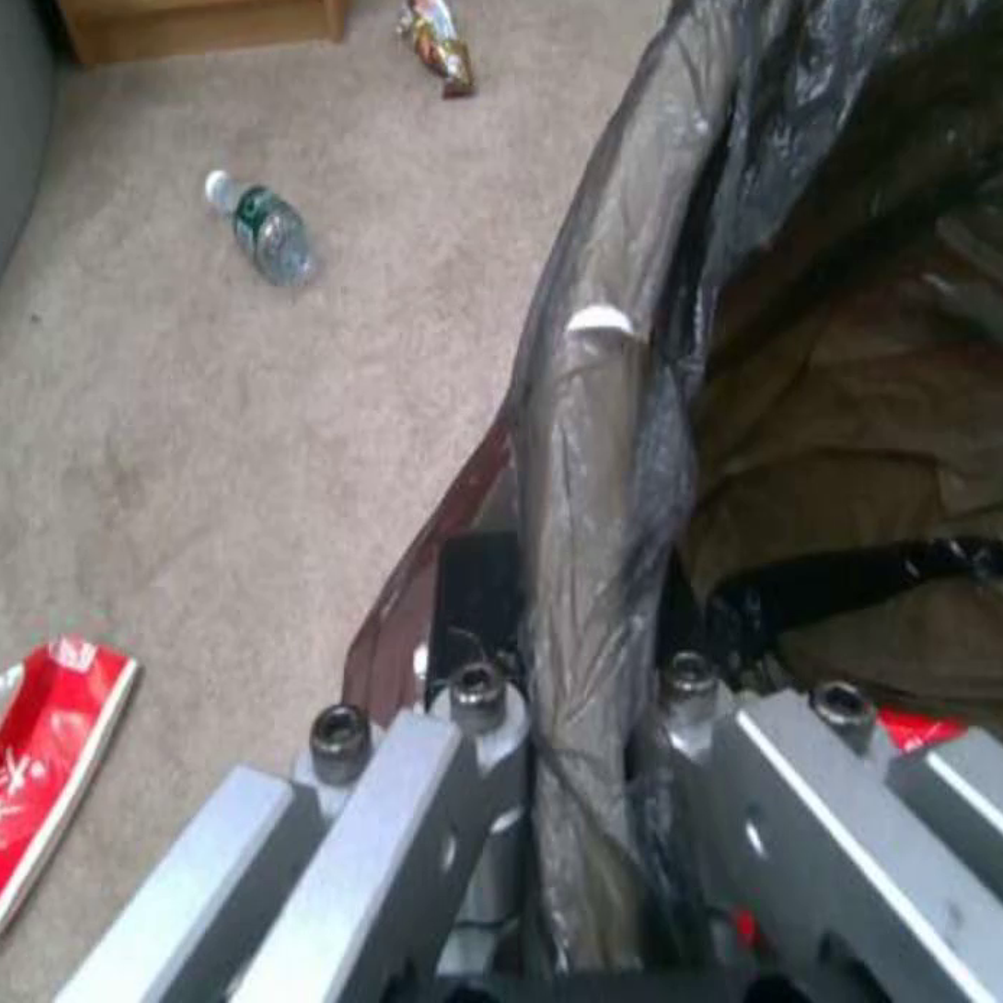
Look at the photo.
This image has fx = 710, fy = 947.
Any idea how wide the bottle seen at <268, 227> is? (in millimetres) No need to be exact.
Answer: 59 millimetres
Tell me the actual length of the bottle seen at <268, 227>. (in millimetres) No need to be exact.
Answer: 143 millimetres
